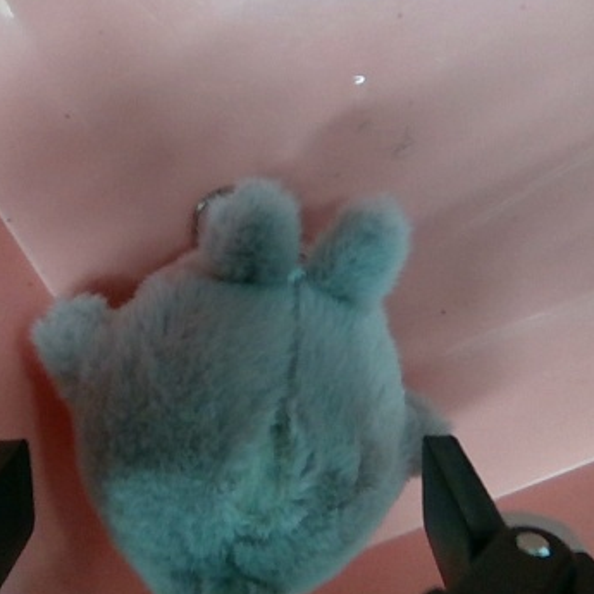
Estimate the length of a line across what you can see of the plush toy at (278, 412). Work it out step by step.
True span ≈ 8.1 cm
Opposite edges: (184, 255), (359, 548)
Span in the image = √((359 - 184)² + (548 - 255)²) = 341 px
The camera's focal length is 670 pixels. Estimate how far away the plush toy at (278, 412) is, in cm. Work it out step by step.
Depth = focal length · true span / span in the image = 670 · 8.1 / 341 = 15.9 cm
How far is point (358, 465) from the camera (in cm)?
15.5
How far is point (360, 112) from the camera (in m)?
0.186
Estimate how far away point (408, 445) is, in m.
0.168
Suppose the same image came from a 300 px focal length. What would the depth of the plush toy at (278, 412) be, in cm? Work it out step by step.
Depth = focal length · true span / span in the image = 300 · 8.1 / 341 = 7.1 cm
